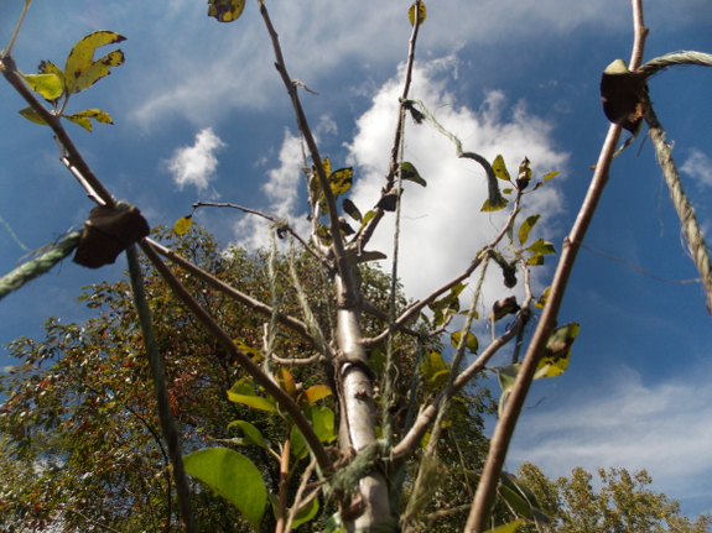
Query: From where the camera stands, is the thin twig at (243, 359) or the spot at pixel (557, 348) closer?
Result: thin twig at (243, 359)
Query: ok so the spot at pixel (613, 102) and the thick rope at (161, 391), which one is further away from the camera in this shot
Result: spot at pixel (613, 102)
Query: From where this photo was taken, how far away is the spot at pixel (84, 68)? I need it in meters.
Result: 0.574
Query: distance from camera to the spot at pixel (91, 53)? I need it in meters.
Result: 0.573
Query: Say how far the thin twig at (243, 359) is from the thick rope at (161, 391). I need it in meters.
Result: 0.075
